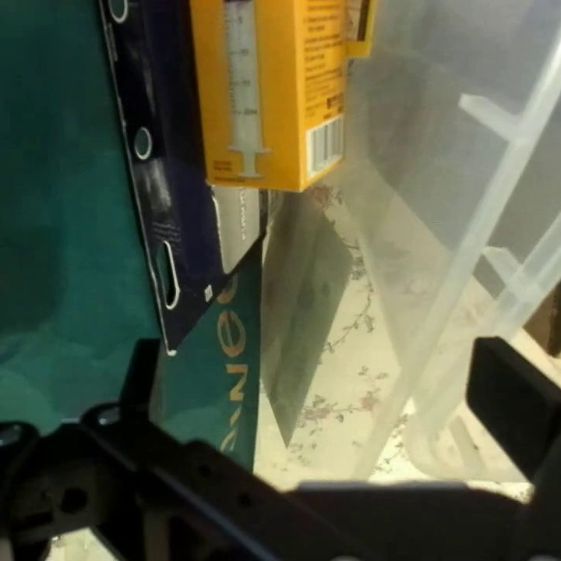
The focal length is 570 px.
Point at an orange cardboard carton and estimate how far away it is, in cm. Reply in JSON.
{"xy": [276, 94], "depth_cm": 20.2}
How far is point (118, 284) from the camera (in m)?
0.23
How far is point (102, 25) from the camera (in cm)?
20.1
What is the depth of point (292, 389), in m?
0.35
